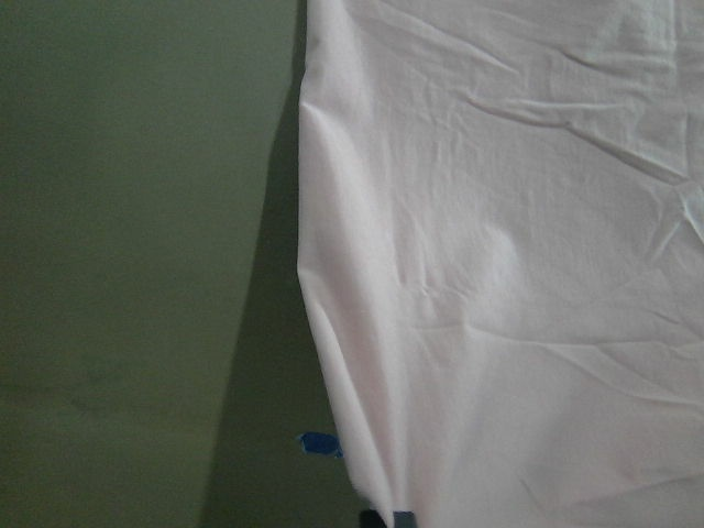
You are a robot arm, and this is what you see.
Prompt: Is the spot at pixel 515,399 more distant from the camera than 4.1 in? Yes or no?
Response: yes

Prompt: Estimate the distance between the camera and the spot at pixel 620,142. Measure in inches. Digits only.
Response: 11.1

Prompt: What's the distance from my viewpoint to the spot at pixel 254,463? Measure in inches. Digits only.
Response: 9.9

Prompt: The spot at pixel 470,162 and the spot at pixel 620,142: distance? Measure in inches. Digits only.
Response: 3.4

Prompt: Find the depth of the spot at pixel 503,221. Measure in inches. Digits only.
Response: 10.7

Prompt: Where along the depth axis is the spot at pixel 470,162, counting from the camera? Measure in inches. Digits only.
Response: 10.7

